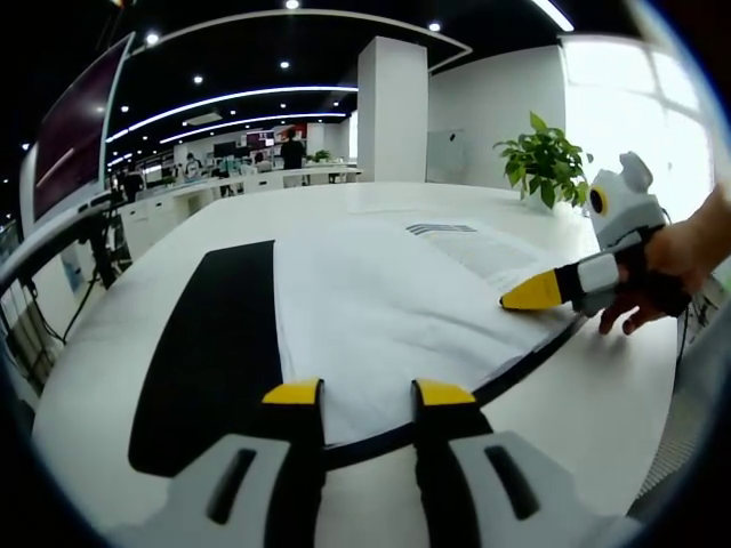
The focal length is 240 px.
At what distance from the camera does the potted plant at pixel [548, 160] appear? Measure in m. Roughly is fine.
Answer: 0.58 meters
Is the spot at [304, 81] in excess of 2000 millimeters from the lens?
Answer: yep
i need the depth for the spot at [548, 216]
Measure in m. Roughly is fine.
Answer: 0.62 meters
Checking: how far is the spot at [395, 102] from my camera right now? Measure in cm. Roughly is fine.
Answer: 233 centimeters
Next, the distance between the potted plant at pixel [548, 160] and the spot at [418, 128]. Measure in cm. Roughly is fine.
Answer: 247 centimeters
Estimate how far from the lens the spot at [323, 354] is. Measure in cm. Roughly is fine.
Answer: 14 centimeters
